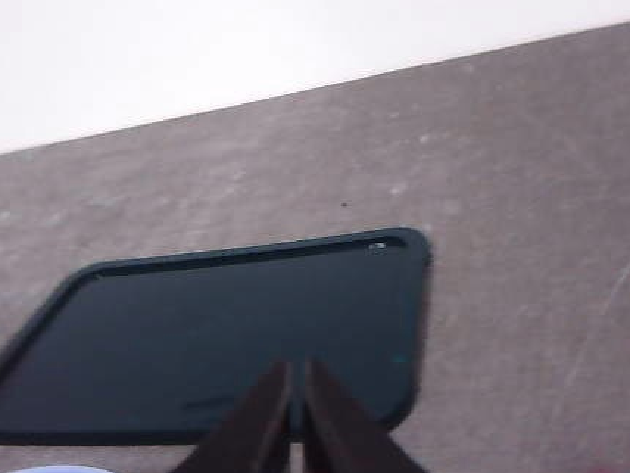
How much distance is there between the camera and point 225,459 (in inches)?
3.39

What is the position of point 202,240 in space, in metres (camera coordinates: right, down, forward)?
(-0.085, 0.003, 0.497)

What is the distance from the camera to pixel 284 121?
2.238 feet

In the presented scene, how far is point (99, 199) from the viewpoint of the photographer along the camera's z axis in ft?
2.085

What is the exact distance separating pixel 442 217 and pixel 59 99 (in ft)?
1.898

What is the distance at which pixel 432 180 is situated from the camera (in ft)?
1.594

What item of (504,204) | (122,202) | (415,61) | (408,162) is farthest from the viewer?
(415,61)

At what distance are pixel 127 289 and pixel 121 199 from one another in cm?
18.7

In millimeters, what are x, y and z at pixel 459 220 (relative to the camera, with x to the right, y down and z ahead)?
(93, -10, 430)

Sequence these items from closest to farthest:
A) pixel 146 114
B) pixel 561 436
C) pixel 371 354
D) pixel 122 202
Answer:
1. pixel 561 436
2. pixel 371 354
3. pixel 122 202
4. pixel 146 114

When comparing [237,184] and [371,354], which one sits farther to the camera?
[237,184]

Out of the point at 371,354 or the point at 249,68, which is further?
the point at 249,68

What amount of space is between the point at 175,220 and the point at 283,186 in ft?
0.304

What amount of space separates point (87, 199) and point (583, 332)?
48.3cm

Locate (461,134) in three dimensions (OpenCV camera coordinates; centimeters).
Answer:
(11.8, -8.2, 54.1)

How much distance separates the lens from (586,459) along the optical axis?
260mm

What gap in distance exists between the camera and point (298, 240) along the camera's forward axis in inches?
17.67

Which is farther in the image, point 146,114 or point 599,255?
point 146,114

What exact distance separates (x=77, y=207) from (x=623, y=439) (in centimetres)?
51.9

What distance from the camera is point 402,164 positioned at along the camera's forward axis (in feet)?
1.708

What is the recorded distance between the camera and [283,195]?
0.529m

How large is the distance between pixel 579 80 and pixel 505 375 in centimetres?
35.4

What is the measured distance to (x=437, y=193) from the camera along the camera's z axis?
0.466 meters
